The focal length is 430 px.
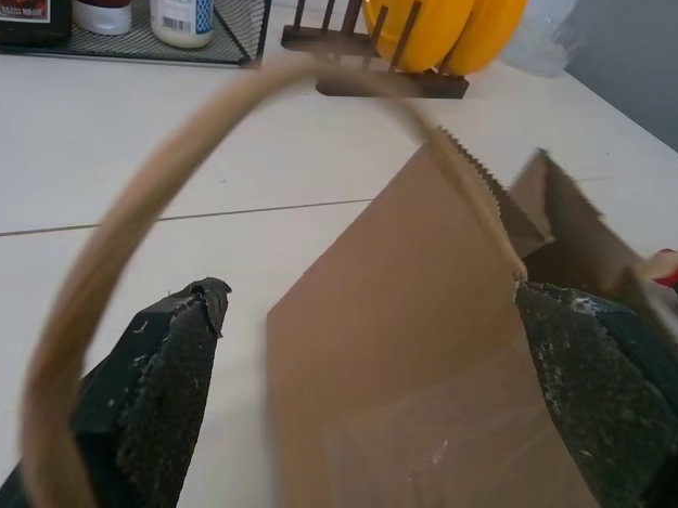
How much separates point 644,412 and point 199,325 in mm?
76

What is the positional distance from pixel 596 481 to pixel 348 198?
280 mm

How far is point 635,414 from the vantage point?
6.4 centimetres

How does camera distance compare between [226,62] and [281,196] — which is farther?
[226,62]

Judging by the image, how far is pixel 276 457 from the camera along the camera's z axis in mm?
190

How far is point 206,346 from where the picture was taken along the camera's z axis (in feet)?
0.29

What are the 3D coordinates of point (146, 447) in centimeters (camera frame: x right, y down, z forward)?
(-2.8, 2.8, 6.1)

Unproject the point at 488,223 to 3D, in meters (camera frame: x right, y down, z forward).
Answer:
(0.040, -0.008, 0.116)

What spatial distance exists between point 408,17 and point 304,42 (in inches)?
4.87

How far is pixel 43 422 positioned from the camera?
5.6cm

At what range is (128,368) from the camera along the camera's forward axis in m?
0.06

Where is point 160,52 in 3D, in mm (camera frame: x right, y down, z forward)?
(-169, -191, 404)

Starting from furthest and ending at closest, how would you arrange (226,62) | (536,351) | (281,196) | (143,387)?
(226,62), (281,196), (536,351), (143,387)

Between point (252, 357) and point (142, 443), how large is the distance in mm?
165

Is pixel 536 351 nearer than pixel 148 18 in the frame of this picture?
Yes

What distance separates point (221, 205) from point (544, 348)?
239 mm

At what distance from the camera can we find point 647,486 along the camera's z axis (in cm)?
6.1

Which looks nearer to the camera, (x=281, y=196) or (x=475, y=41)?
(x=281, y=196)

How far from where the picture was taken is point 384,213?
15.3 centimetres

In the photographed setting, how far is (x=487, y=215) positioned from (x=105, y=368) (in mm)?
97

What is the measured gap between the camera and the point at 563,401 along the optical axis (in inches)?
3.23

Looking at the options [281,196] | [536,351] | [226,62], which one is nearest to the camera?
[536,351]

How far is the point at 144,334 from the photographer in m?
0.07
